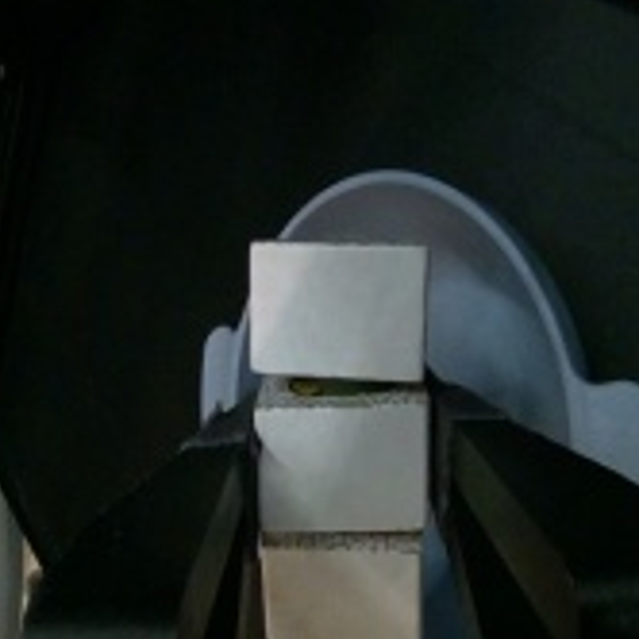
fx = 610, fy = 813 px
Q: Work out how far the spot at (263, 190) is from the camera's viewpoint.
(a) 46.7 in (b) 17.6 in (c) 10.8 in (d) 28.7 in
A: (c)
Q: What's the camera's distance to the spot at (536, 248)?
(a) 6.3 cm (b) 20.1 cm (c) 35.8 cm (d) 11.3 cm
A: (b)
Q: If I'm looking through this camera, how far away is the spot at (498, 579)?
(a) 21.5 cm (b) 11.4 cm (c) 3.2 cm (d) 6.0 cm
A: (b)
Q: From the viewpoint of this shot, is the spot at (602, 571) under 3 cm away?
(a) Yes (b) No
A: (b)
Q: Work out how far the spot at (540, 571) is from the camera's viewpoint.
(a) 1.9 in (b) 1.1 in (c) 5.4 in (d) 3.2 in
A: (d)
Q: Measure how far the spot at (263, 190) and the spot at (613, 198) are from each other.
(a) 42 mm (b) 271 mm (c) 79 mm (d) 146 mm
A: (d)
